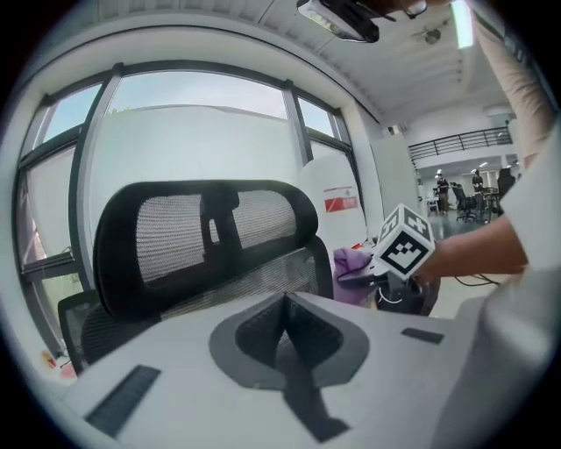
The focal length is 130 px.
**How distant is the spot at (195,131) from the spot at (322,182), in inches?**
36.9

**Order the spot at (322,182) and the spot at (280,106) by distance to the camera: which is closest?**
spot at (322,182)

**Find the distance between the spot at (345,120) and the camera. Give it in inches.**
62.0

